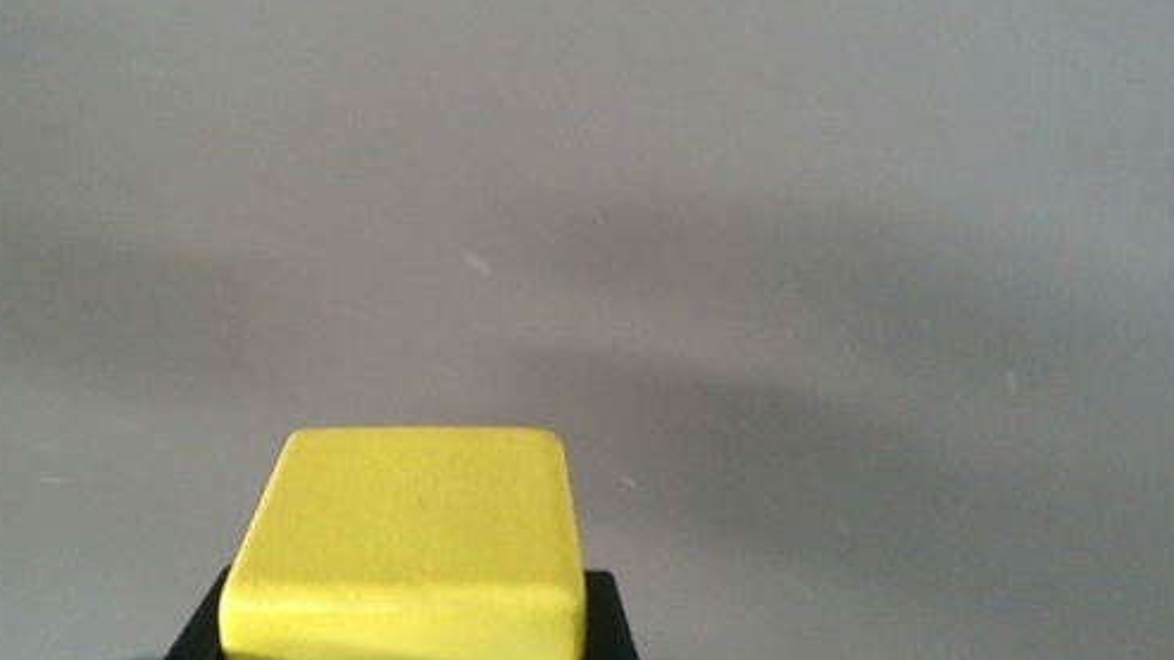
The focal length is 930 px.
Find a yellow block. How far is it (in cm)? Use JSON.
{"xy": [401, 604], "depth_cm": 12.3}
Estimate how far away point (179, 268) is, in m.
0.334
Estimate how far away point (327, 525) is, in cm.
13.8
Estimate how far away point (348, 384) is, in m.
0.342
